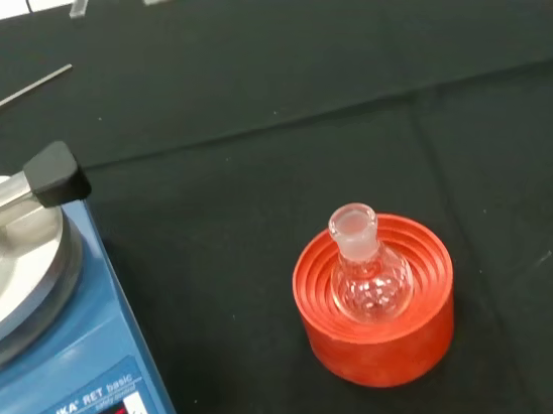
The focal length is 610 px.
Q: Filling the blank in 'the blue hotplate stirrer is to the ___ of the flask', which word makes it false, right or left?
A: right
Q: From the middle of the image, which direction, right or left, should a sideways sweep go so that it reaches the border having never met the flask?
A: left
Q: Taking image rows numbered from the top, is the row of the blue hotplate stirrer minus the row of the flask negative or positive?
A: positive
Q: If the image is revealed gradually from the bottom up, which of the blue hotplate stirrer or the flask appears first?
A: the blue hotplate stirrer
